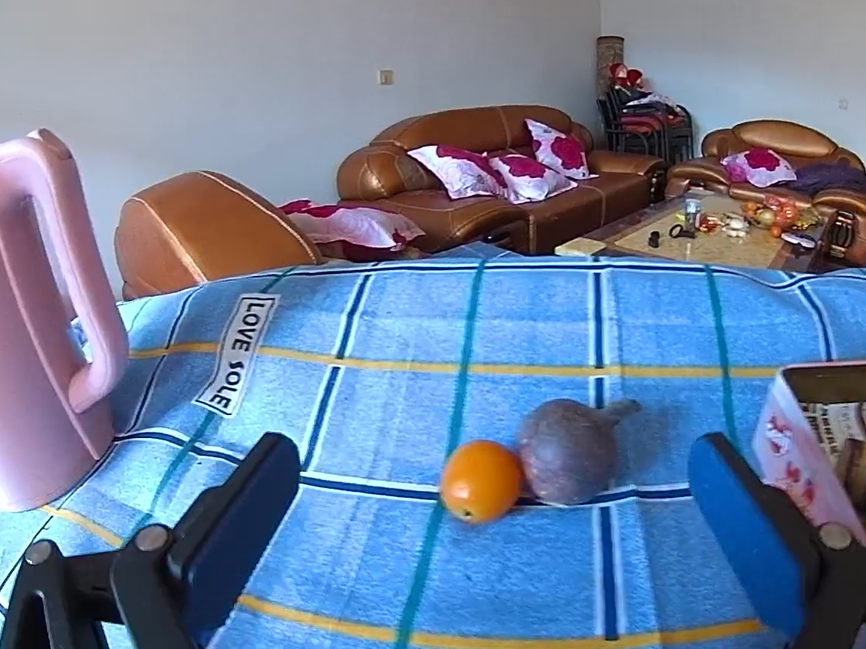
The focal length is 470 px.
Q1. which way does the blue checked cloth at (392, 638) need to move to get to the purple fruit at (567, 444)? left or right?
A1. Right

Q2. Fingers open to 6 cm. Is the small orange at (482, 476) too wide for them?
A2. No

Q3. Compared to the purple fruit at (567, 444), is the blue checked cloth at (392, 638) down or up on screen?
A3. Down

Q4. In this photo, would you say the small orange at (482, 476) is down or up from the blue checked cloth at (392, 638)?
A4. Up

